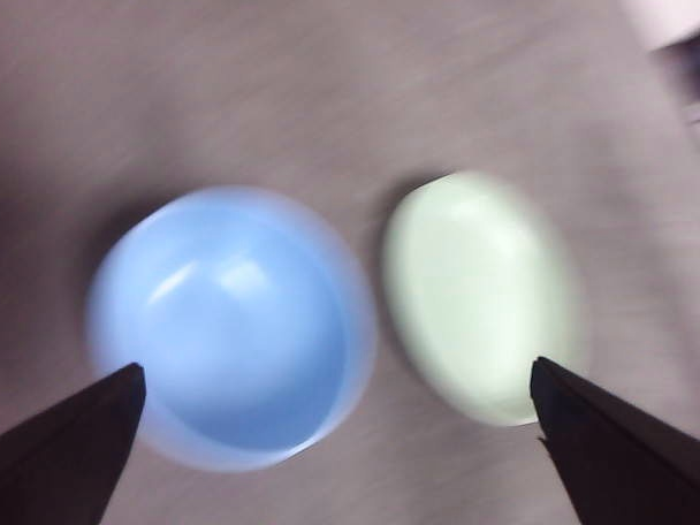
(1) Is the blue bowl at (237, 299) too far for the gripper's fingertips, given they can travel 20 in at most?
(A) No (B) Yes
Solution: A
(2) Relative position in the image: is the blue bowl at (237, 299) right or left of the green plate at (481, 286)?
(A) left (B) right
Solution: A
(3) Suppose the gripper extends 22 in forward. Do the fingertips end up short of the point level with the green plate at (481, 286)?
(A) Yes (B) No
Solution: B
